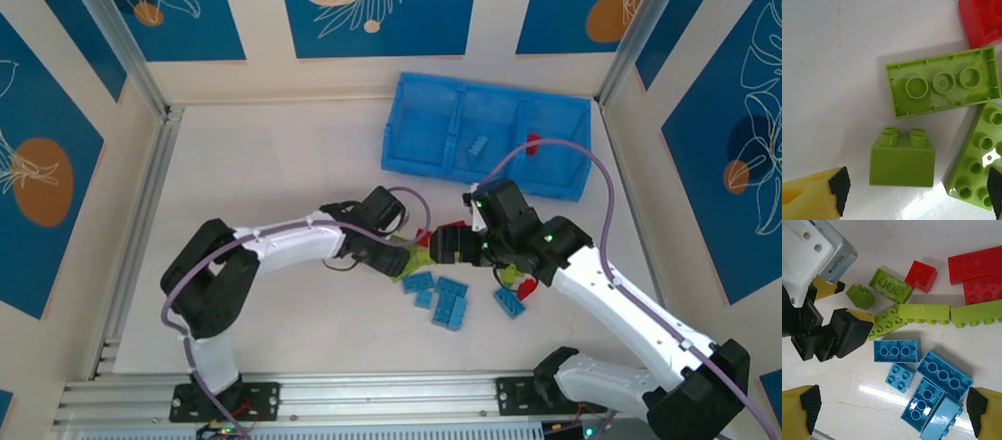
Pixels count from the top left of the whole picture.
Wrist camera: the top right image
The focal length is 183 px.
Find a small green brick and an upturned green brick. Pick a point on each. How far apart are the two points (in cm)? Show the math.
Small green brick: at (901, 159), depth ≈ 8.7 cm
Upturned green brick: at (944, 83), depth ≈ 10.5 cm
Difference across the image ≈ 4.6 cm
Depth difference = 10.5 − 8.7 = 1.8 cm
Total distance = √(difference across the image² + depth difference²) = √(4.6² + 1.8²) = 4.9 cm
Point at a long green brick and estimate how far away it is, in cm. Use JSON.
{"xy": [987, 157], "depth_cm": 11.1}
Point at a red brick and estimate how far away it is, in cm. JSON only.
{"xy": [998, 18], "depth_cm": 9.3}
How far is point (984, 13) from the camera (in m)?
0.09
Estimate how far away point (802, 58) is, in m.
0.11
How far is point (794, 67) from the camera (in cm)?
11.0
